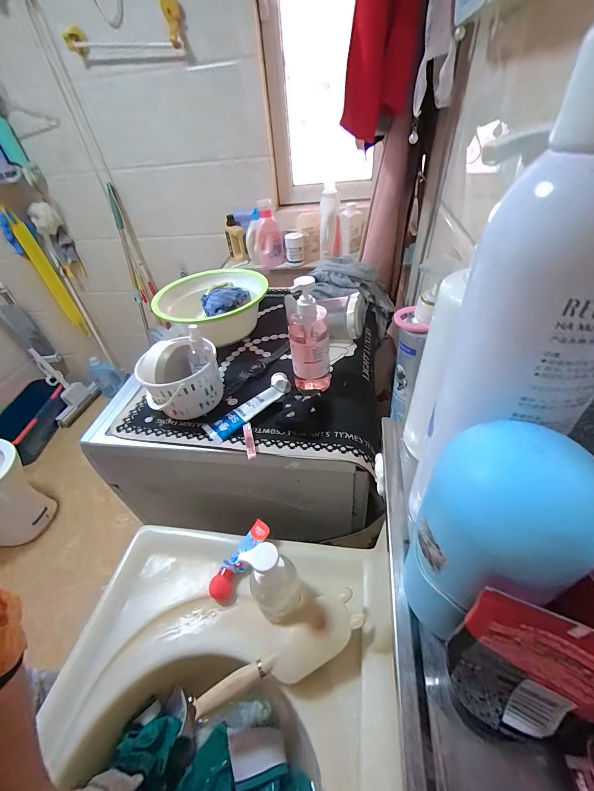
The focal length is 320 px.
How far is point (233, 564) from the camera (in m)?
0.516
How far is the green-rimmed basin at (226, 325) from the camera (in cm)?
77.4
